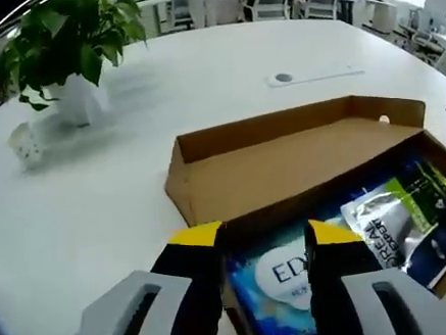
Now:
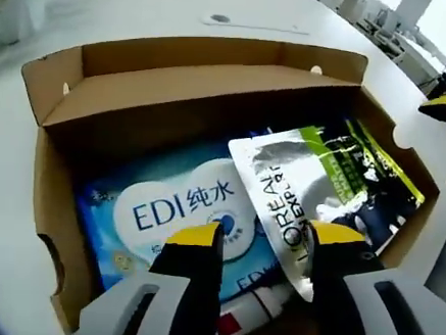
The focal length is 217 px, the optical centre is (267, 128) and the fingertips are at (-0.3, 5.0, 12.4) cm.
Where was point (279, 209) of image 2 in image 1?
[382, 247]
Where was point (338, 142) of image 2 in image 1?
[414, 185]
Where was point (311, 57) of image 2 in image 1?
[378, 108]
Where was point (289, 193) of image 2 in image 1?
[386, 234]
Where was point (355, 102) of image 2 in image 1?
[421, 144]
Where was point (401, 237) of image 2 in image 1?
out of view
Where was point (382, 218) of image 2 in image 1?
out of view
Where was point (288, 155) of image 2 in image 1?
[381, 207]
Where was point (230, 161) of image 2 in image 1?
[341, 220]
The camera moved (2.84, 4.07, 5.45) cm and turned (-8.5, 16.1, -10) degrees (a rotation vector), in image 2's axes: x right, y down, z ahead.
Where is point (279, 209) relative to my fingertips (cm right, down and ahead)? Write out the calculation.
Same point in image 1: (382, 247)
Lens distortion: too large to triangulate
Depth ≈ 12.8 cm
Right of the camera ≈ 0.8 cm
Down from the camera ≈ 5.0 cm
Offset = (right, down, depth) − fingertips = (0.8, 5.0, 12.8) − (-0.3, 5.0, 12.4) = (1.1, 0.0, 0.4) cm
Between the fingers? yes
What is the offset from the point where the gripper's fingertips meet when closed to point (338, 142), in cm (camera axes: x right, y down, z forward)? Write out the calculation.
Same point in image 1: (414, 185)
Lens distortion: too large to triangulate
Depth ≈ 18.6 cm
Right of the camera ≈ 6.4 cm
Down from the camera ≈ 1.2 cm
Offset = (right, down, depth) − fingertips = (6.4, 1.2, 18.6) − (-0.3, 5.0, 12.4) = (6.7, -3.8, 6.2) cm
Between the fingers? no
